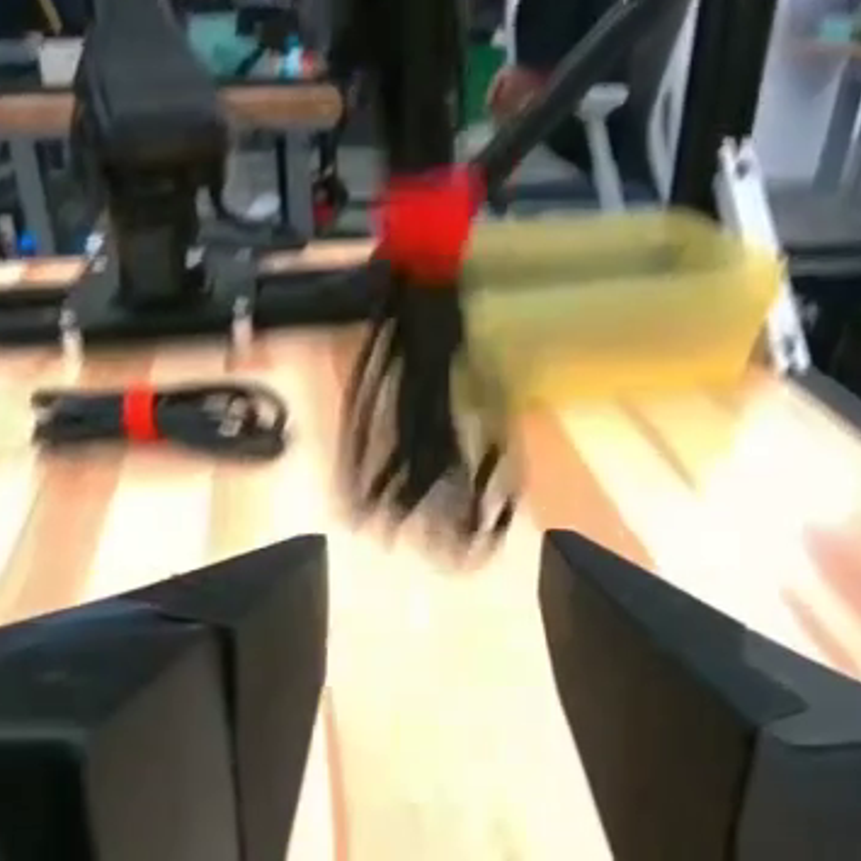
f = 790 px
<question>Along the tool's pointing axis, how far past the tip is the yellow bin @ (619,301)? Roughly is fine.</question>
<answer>Around 12 inches forward.</answer>
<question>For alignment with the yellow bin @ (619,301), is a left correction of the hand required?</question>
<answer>No</answer>
